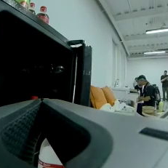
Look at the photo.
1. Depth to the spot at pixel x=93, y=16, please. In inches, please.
79.4 in
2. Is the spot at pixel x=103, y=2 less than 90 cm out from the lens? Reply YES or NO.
NO
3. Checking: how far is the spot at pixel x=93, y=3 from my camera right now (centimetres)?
205.3 cm
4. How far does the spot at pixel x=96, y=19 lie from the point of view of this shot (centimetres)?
218.0 cm
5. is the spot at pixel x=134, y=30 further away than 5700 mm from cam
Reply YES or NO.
NO
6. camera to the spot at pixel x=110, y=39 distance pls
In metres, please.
3.320 m
